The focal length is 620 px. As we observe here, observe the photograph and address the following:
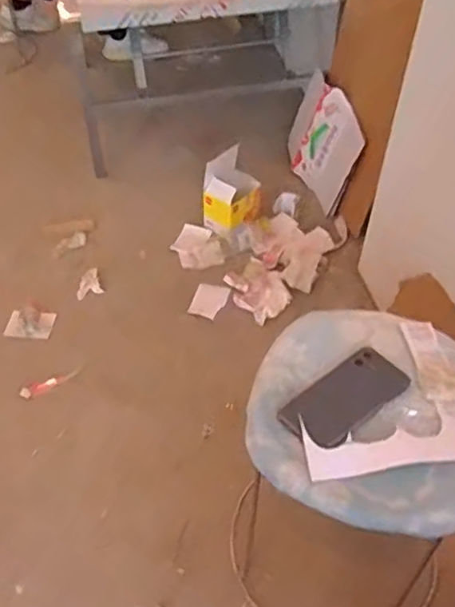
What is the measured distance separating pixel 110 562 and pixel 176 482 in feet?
0.585

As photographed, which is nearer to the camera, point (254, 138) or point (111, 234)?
point (111, 234)

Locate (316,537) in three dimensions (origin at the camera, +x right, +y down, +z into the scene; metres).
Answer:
(0.146, 0.385, 1.013)

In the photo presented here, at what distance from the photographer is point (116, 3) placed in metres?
1.461

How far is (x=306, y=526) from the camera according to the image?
1019 millimetres

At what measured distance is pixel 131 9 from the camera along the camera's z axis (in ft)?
4.798

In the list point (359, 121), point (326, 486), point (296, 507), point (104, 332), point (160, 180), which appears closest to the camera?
point (326, 486)

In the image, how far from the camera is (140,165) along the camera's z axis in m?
1.748

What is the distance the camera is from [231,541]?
1050 mm

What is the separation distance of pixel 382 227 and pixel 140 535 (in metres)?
0.801

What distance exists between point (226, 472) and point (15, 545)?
1.291ft

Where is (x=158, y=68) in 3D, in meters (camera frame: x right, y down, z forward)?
(-0.237, -0.803, 2.119)

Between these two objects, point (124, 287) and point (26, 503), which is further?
point (124, 287)

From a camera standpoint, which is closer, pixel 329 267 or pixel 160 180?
pixel 329 267

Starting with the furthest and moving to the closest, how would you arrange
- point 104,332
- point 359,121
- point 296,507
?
point 359,121 → point 104,332 → point 296,507

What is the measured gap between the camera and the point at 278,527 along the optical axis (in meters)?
1.027

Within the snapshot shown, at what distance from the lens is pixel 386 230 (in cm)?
134.2

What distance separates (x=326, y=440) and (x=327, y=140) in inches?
43.13

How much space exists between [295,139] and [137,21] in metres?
0.523

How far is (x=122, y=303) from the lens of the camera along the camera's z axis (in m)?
1.431

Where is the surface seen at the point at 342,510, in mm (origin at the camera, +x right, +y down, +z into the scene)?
(122, 222, 661)

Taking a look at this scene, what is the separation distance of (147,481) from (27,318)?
1.625 ft

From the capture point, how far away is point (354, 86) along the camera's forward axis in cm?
154.2
